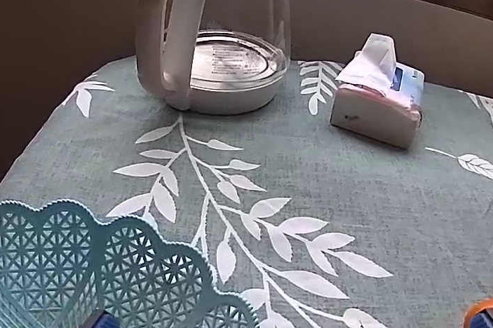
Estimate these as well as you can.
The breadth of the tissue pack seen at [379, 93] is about 93mm.
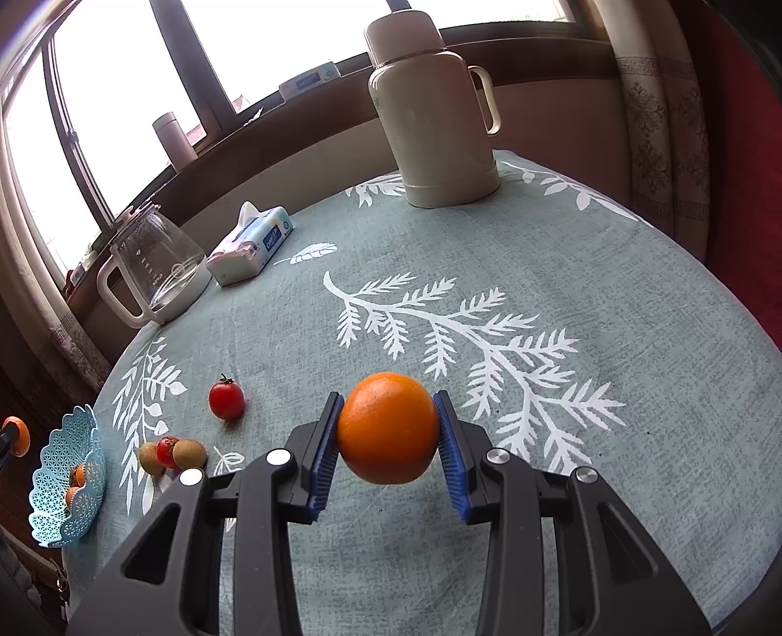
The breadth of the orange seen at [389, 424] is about 34mm.
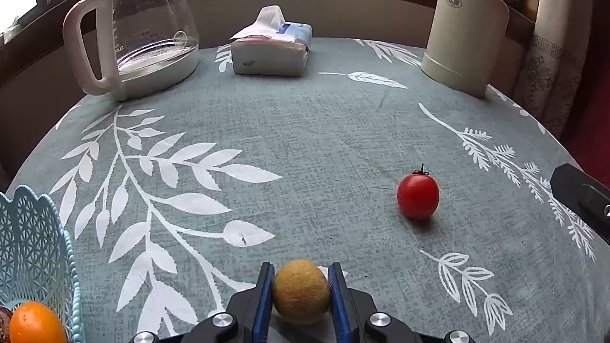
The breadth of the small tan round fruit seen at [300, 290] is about 25mm.
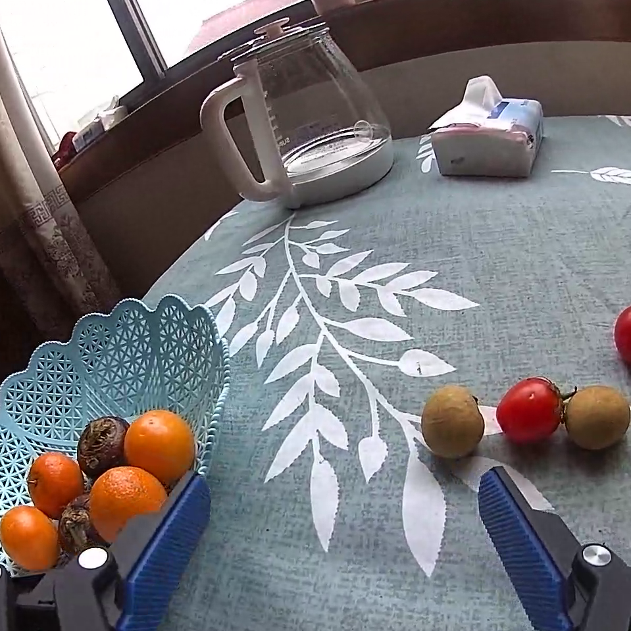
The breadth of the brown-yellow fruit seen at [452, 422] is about 24mm.
